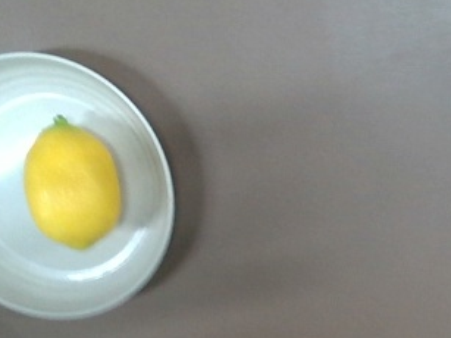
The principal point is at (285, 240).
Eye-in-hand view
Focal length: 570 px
Along the camera axes (x right, y up, z backward), how far is the lemon from the camera in each direction? Give signed values in metres.

[-0.140, 0.040, -0.370]

